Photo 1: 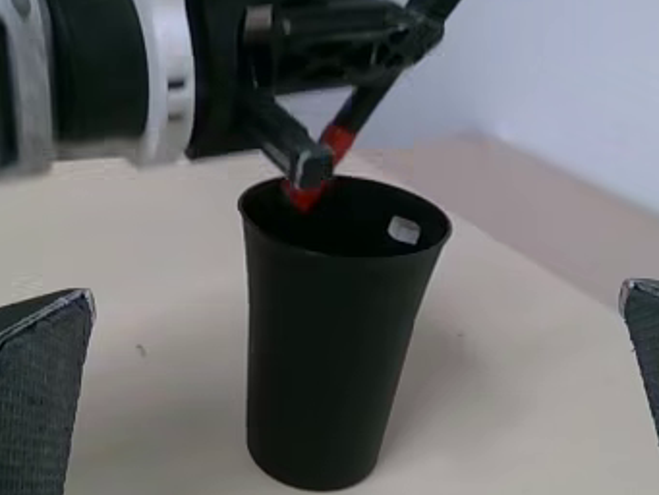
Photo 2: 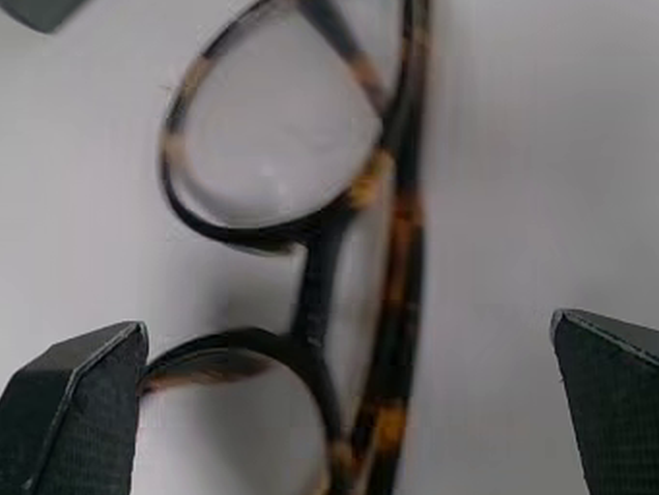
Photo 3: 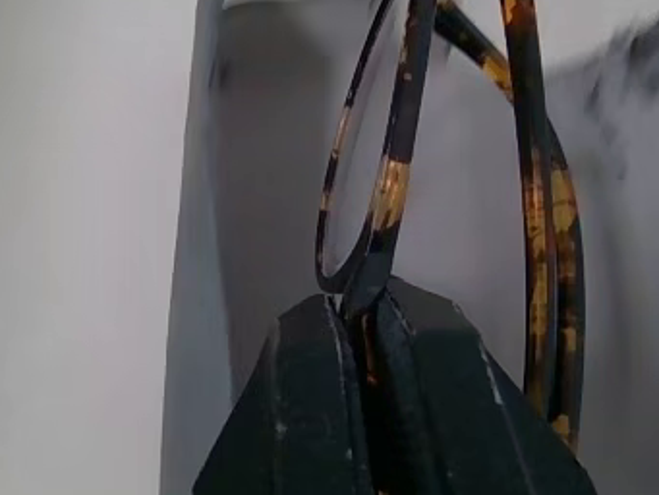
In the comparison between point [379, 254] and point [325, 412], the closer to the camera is point [325, 412].
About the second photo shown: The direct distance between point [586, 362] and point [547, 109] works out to 54 millimeters.
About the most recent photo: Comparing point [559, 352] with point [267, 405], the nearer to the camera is point [267, 405].
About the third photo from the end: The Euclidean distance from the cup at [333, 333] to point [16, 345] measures 204 millimeters.
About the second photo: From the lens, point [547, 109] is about 133 millimeters away.
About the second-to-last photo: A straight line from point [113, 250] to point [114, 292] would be 8 millimeters long.
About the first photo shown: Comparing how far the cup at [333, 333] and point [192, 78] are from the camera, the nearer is point [192, 78].
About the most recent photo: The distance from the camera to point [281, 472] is 62 millimeters.
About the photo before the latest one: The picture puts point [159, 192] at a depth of 132 millimeters.
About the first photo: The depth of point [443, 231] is 299 millimeters.
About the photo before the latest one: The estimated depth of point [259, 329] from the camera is 124 millimeters.
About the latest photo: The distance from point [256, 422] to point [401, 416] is 13 millimeters.
